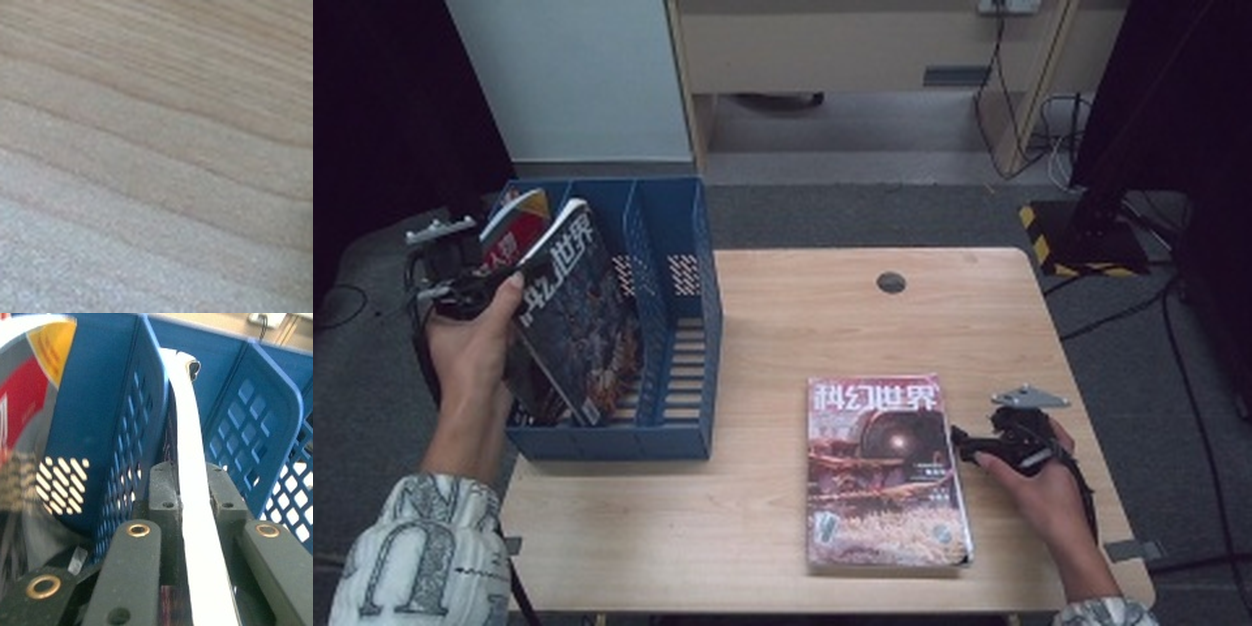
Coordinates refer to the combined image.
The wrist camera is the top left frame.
Input: What's the depth to the point at (52, 151)?
Output: 11.0 cm
Input: Estimate the distance from the camera to the point at (266, 164).
Output: 11.4 cm
Input: I want to know how far the point at (146, 254) is from the point at (266, 164).
Output: 2.6 cm
Input: Find the distance between the point at (142, 248) and the point at (52, 151).
Output: 2.2 cm
Input: Compute the depth of the point at (146, 254) in camera coordinates.
Output: 10.4 cm
Input: I want to know how far the point at (142, 248) is from the camera.
Output: 10.5 cm
